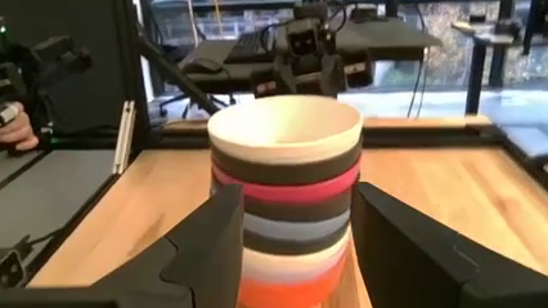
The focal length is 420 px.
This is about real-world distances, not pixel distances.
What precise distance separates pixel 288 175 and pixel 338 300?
8.15 inches

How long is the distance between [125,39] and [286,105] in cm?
47.6

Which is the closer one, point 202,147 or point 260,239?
point 260,239

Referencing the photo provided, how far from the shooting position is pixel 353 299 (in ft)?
1.60

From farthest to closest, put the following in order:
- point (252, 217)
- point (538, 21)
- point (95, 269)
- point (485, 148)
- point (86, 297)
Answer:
point (538, 21) → point (485, 148) → point (95, 269) → point (252, 217) → point (86, 297)

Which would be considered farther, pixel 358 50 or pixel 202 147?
pixel 202 147

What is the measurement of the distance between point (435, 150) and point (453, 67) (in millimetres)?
3140

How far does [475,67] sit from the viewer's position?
272.5 centimetres

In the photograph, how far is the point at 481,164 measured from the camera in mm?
778

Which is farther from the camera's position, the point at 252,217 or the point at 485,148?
the point at 485,148

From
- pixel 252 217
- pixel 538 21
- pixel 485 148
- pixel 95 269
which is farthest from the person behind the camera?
pixel 538 21

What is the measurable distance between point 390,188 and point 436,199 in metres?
0.07

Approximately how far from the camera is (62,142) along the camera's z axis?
0.92 m

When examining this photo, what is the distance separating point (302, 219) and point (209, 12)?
361.8 centimetres

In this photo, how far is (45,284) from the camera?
1.705 feet

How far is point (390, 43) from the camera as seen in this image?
1221mm

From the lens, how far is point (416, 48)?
1.17 m

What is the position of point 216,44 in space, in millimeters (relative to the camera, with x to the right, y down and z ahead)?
(-218, -418, 1571)

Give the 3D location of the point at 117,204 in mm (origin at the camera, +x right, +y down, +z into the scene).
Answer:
(-259, 82, 693)

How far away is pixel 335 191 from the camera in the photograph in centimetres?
37.9

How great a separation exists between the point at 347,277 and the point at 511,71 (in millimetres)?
3984

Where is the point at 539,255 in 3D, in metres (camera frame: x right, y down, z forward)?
(0.336, 0.128, 0.544)

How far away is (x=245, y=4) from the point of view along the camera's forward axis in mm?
3632
